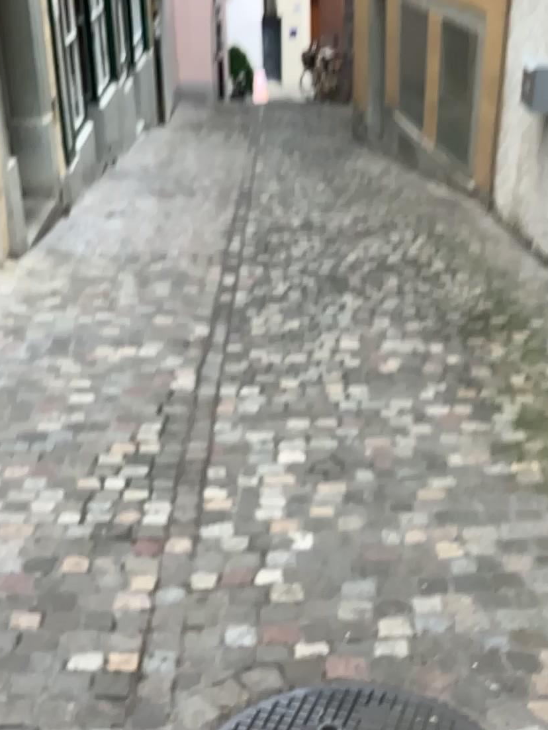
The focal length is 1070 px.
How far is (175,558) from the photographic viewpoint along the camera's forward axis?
3164mm

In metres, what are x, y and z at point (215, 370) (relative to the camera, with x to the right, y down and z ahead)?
(-0.26, 0.02, 4.79)

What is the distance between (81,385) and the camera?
15.1 ft

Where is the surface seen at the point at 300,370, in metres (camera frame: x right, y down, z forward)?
(0.12, 0.02, 4.80)

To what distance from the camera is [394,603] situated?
2920mm

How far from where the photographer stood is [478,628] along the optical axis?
9.13 ft

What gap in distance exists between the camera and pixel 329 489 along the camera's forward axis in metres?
3.62

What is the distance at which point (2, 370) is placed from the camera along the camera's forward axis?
481 centimetres

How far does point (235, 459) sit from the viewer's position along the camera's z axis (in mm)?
3878

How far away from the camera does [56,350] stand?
16.5 feet

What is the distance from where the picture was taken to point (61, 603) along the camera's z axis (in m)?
2.92
